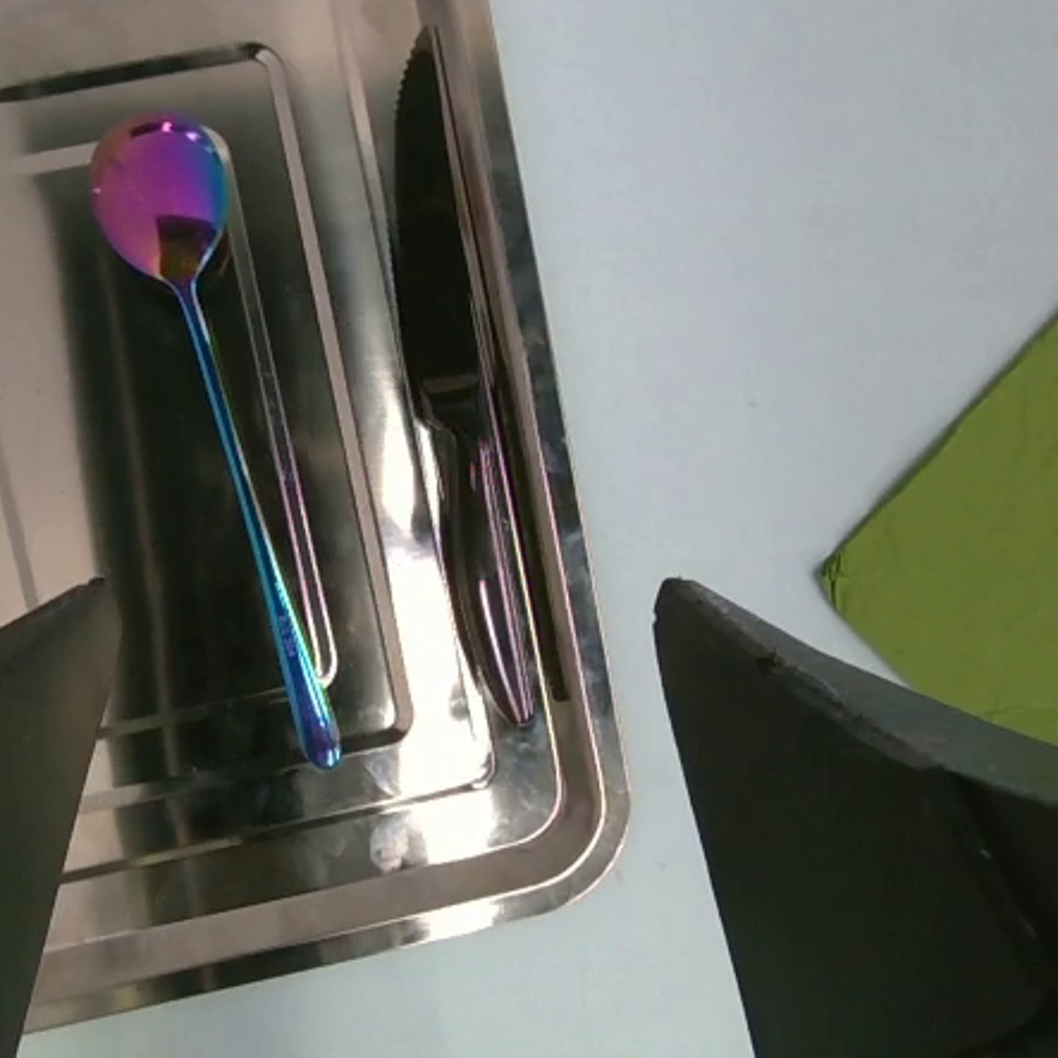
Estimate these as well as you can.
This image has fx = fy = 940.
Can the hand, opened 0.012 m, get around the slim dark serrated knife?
nope

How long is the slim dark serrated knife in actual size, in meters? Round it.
approx. 0.20 m

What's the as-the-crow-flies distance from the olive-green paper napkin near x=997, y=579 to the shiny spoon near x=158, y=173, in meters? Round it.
approx. 0.30 m

